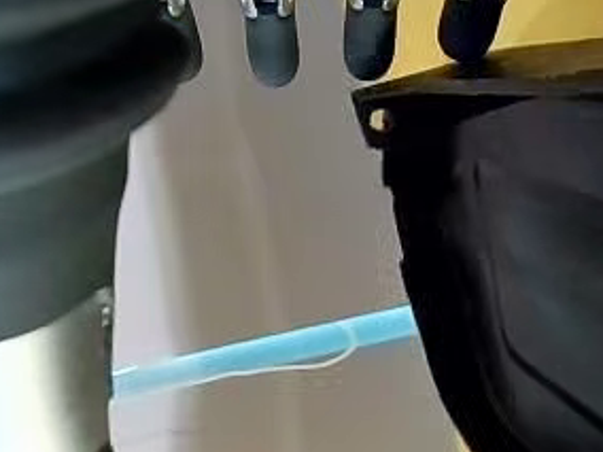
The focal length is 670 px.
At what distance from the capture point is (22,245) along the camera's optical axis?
0.071 meters

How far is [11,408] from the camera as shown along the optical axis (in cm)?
8.6

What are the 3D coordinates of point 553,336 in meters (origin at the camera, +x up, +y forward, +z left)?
(-0.029, 0.177, -0.067)

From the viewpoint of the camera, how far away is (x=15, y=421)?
3.45 inches

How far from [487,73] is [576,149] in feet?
0.101

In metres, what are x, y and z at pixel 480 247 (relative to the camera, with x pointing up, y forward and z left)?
(-0.006, 0.204, -0.055)

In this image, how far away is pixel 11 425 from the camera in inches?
3.46

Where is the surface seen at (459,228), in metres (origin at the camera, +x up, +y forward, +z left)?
(-0.001, 0.220, -0.053)

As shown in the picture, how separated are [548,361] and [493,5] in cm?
9.6

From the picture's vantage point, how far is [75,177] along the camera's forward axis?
67 mm

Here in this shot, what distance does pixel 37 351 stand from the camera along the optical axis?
8.2cm

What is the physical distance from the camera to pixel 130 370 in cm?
77.2

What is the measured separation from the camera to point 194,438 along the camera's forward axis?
2.440 ft

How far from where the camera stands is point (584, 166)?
0.523ft

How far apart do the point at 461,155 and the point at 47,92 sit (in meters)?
0.168
